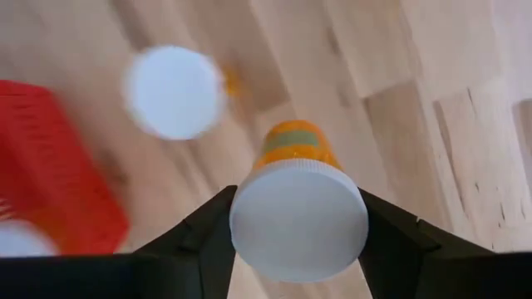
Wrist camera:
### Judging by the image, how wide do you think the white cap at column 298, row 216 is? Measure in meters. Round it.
About 0.04m.

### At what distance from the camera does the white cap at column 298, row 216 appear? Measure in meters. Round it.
Depth: 0.08m.

